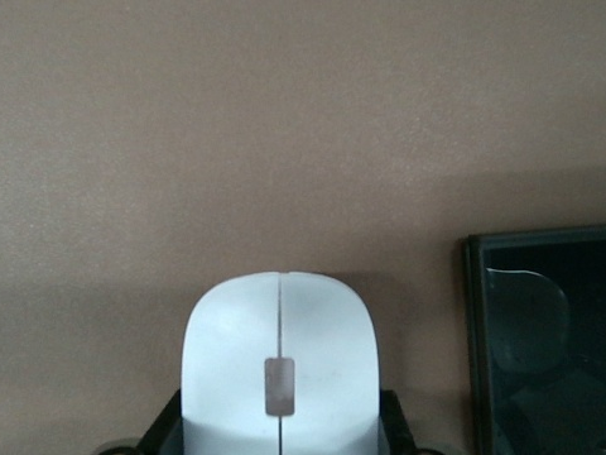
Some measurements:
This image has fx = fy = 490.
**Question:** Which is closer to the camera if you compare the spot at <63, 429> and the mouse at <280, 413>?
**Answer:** mouse at <280, 413>

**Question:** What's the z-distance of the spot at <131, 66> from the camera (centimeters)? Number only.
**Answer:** 15.7

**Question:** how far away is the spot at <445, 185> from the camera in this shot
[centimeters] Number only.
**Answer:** 15.6

